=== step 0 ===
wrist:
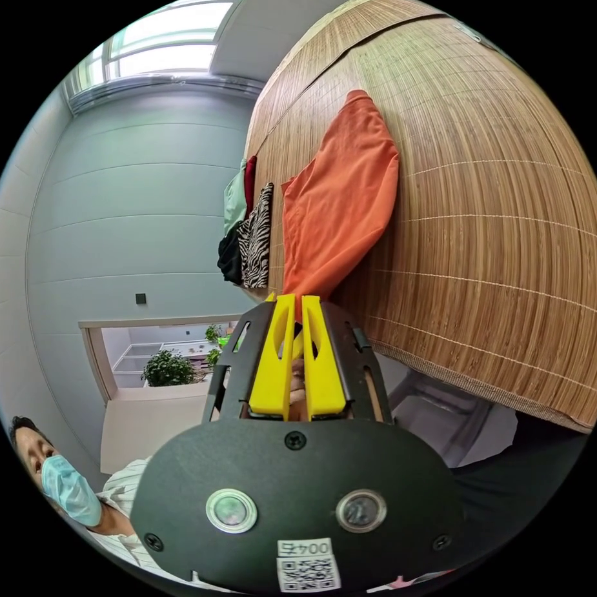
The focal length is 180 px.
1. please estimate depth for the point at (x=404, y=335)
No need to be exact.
Close to 191 mm.
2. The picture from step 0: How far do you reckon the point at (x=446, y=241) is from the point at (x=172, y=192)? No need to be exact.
Somewhere around 1895 mm.
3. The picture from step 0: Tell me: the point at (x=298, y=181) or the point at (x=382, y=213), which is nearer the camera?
I'd say the point at (x=382, y=213).
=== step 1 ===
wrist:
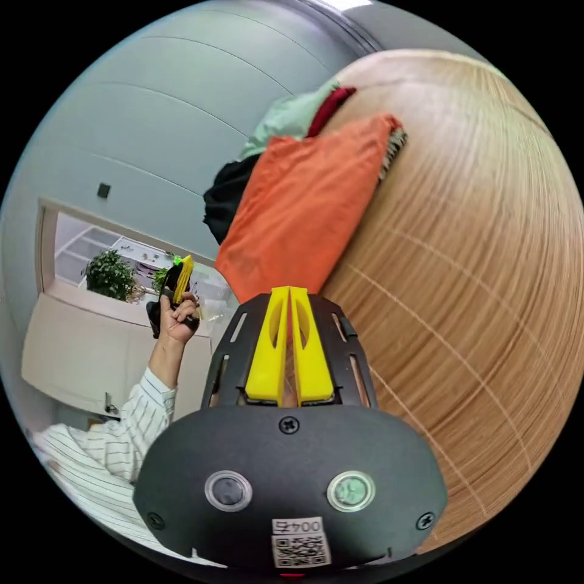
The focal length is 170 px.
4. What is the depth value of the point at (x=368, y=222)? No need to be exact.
Approximately 178 mm.
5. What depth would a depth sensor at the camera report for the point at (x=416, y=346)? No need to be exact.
Close to 117 mm.
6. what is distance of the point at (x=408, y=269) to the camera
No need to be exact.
Close to 137 mm.
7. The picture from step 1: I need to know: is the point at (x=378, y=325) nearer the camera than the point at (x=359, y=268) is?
Yep
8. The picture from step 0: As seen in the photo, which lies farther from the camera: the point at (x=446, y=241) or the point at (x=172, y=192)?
The point at (x=172, y=192) is further.
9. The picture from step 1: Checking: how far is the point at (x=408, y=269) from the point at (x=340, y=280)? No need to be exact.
My estimate is 74 mm.
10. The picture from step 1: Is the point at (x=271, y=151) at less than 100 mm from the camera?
Nope
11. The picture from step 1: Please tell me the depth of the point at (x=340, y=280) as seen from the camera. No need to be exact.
It's about 187 mm away.
